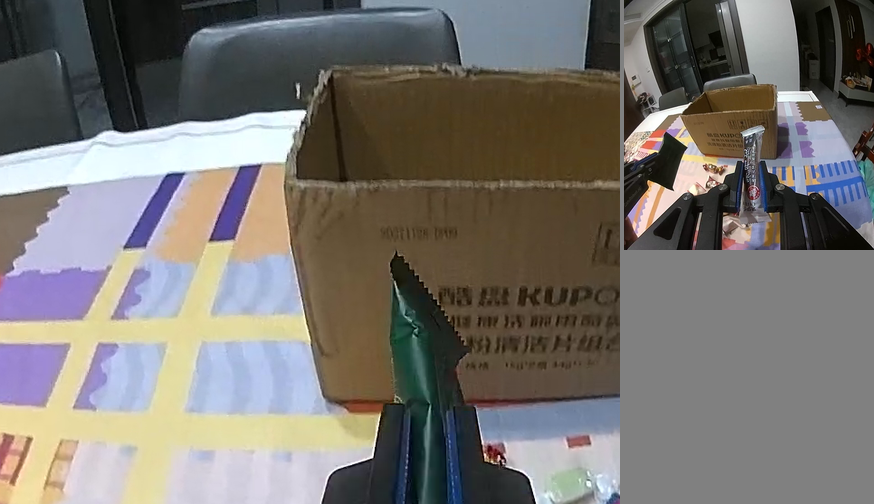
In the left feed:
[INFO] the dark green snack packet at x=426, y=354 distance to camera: 117 mm
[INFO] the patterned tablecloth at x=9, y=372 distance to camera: 386 mm
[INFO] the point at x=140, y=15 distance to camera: 3240 mm
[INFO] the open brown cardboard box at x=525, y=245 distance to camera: 226 mm
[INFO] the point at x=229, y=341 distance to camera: 377 mm
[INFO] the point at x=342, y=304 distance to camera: 265 mm
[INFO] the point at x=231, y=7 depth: 3157 mm
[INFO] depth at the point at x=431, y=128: 350 mm
